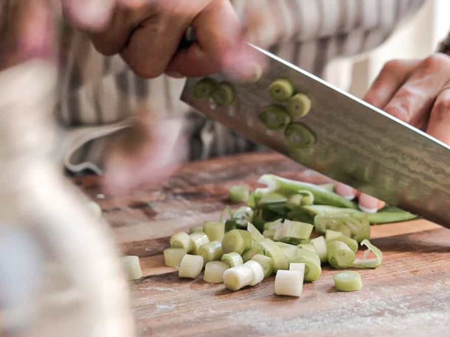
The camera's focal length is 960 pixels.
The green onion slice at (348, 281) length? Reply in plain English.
End to end, the green onion slice at (348, 281) spans about 13 mm.
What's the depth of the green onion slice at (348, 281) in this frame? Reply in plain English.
Along the camera's viewing axis, the green onion slice at (348, 281) is 423 mm out.
